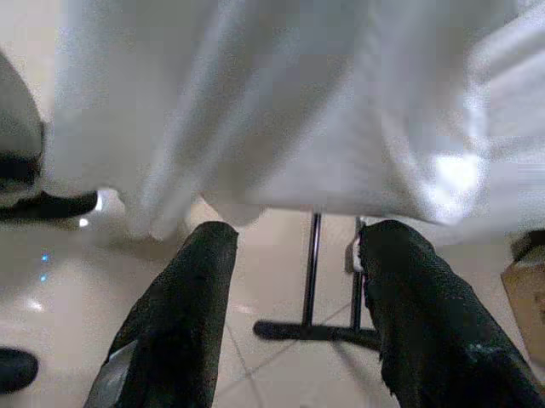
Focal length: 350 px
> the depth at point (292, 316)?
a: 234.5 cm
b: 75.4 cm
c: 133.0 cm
b
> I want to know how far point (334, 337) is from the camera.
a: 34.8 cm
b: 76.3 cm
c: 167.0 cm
b
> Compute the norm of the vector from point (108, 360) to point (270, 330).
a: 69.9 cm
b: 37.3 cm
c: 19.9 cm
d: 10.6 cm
a
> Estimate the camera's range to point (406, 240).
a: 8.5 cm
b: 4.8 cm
a
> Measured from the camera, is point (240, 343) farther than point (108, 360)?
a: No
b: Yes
b
